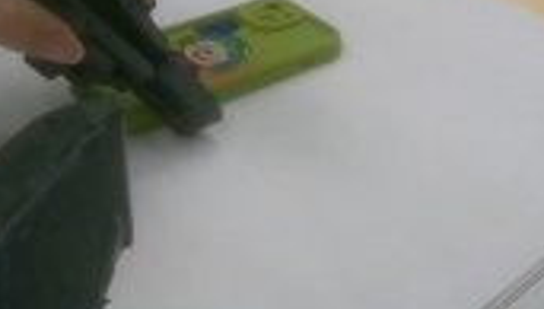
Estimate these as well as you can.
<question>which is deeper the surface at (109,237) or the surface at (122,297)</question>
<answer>surface at (122,297)</answer>
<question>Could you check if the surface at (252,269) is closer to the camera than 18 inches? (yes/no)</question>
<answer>yes</answer>
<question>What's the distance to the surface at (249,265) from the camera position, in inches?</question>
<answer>11.5</answer>
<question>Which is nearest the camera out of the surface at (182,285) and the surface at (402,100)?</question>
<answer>surface at (182,285)</answer>
